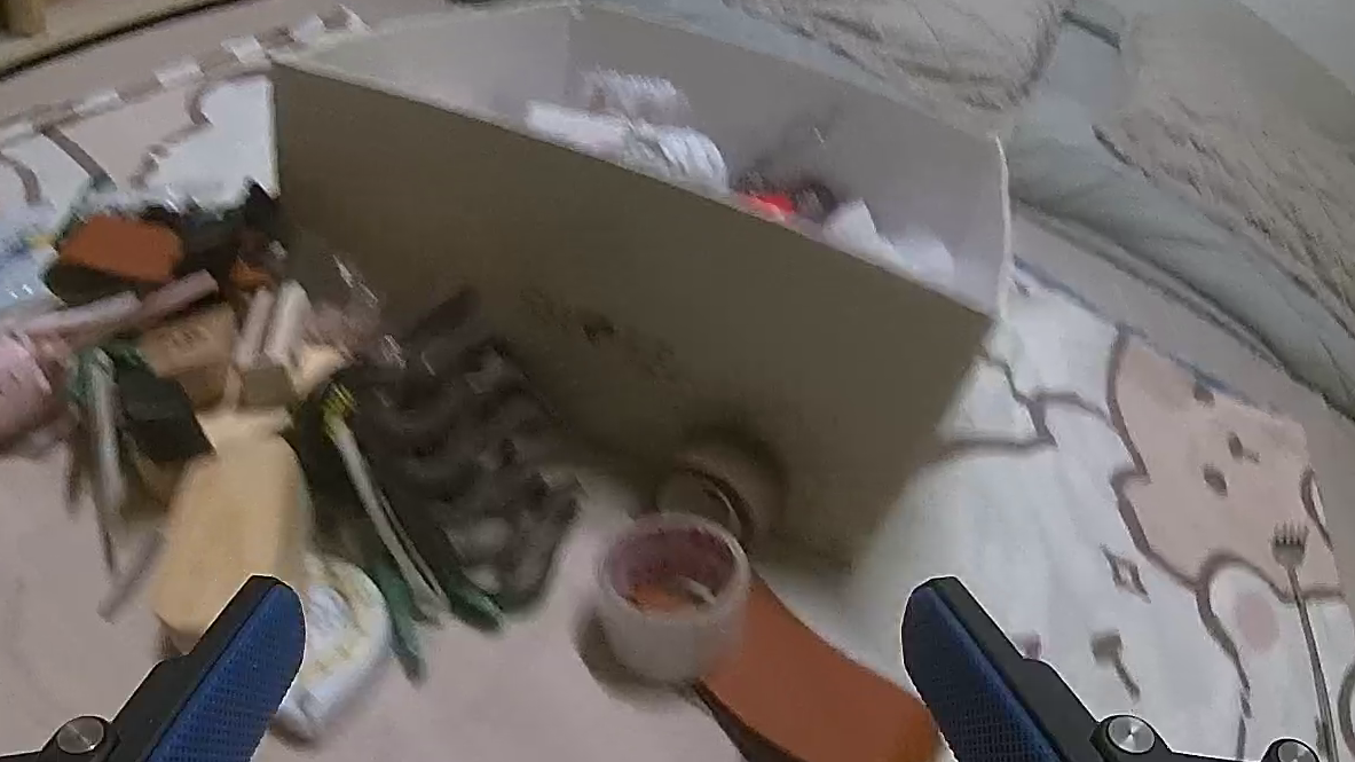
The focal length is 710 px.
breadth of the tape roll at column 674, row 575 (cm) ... 4
